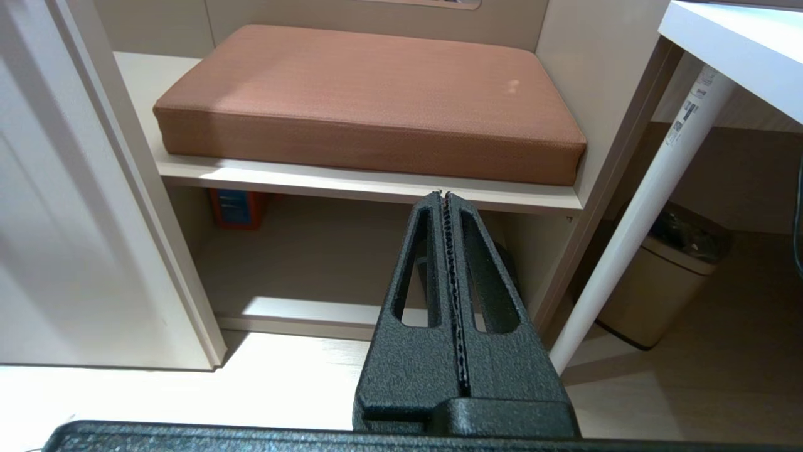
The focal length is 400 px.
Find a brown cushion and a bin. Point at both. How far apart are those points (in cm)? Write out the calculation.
Brown cushion: at (370, 95), depth: about 68.7 cm
Bin: at (665, 276), depth: about 82.3 cm
Offset in the image plane: about 67.9 cm
Depth offset = 82.3 - 68.7 = 13.6 cm
Straight-line distance = sqrt(offset in the image plane^2 + depth offset^2) = sqrt(67.9^2 + 13.6^2) = 69.2 cm
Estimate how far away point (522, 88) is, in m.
0.762
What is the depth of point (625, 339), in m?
0.964
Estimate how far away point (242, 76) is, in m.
0.706
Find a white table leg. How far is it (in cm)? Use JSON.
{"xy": [627, 231], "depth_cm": 57.6}
